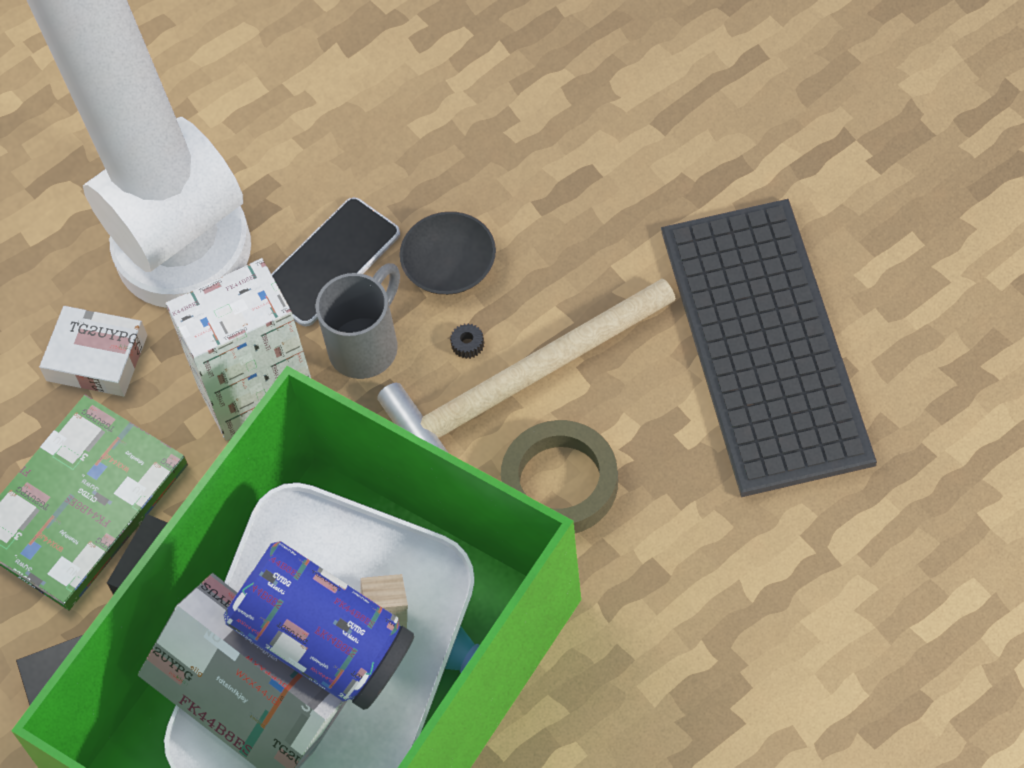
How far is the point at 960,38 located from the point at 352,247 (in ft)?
2.18

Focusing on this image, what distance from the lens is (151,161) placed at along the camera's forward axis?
2.17 meters

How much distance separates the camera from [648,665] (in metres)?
2.11

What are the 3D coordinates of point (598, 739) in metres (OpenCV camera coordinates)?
(0.077, 0.315, 2.084)

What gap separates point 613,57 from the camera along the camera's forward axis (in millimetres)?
2438

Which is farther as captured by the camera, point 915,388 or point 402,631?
point 915,388

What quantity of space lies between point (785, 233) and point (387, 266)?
39.2 centimetres

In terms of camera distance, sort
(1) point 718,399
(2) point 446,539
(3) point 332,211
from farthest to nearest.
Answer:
(3) point 332,211 > (1) point 718,399 > (2) point 446,539

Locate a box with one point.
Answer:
(237, 684)

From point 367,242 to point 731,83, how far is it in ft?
1.35

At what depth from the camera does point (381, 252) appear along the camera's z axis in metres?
2.34

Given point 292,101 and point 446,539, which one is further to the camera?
point 292,101

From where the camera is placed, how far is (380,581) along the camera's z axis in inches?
80.53

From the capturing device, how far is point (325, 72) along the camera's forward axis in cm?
245.4

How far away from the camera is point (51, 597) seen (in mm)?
2185

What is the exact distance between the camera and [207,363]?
212.7cm

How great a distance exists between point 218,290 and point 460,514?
0.985 ft

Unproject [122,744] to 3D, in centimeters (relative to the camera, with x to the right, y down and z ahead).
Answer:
(-35.0, 32.4, 210.9)
